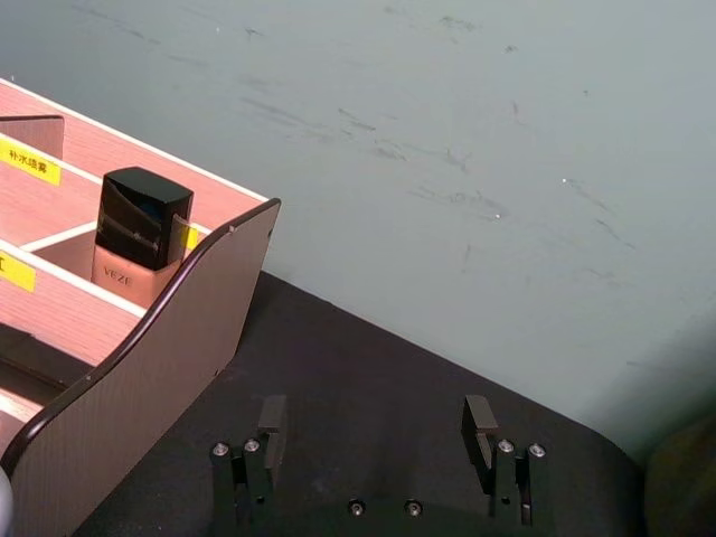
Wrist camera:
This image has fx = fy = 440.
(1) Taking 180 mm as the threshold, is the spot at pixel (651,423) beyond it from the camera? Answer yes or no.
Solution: yes
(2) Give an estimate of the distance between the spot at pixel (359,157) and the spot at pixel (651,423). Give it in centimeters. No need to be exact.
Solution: 39 cm
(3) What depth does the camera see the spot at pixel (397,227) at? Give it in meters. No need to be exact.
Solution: 0.44 m
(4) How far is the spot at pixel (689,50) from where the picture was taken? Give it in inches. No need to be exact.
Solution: 13 in
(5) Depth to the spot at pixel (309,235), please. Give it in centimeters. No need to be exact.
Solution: 47 cm
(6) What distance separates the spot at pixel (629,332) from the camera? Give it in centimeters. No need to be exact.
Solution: 41 cm
